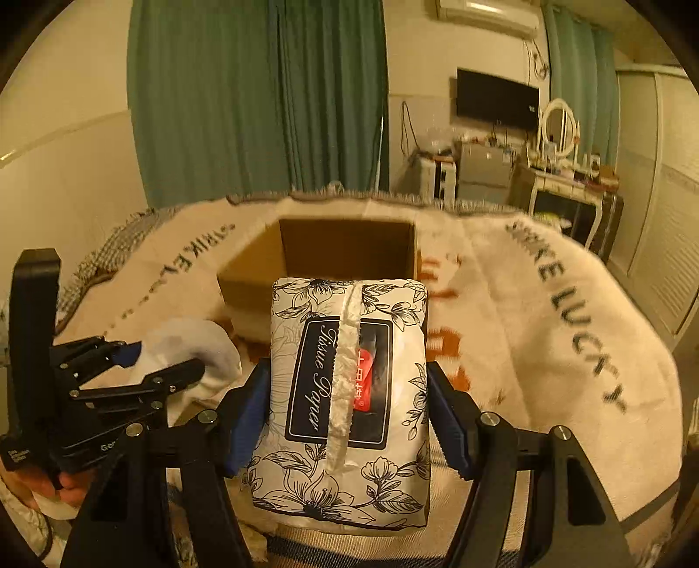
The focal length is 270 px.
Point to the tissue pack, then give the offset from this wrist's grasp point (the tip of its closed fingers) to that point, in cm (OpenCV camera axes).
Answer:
(349, 393), offset (-0.1, 0.0, -3.5)

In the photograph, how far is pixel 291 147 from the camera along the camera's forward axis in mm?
2083

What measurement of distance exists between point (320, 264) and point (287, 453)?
0.379m

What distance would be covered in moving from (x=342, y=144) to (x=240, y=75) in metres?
1.073

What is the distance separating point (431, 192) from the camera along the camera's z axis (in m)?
1.753

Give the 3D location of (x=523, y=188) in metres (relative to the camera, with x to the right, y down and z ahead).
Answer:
(1.364, -0.822, 1.670)

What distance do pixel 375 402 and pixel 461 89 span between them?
231.6 centimetres

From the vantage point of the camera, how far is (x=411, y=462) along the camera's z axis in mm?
83

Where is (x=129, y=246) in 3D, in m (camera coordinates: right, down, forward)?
(-0.716, -0.155, 0.654)

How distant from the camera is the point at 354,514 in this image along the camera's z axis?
7.2cm

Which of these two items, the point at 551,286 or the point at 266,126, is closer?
the point at 551,286

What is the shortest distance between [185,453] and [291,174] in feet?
8.184

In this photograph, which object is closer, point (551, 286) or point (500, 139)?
point (551, 286)

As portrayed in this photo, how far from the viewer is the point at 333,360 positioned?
0.331 ft

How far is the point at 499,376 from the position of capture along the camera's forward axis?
27.5 centimetres

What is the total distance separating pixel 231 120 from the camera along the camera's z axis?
52.67 inches

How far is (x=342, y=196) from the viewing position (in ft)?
2.423

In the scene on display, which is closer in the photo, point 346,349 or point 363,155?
point 346,349
